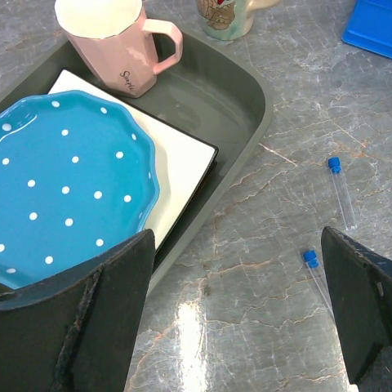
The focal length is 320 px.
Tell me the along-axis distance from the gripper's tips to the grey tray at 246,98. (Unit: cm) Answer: Roughly 24.9 centimeters
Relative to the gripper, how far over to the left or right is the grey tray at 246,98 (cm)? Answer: 0.8 centimeters to the right
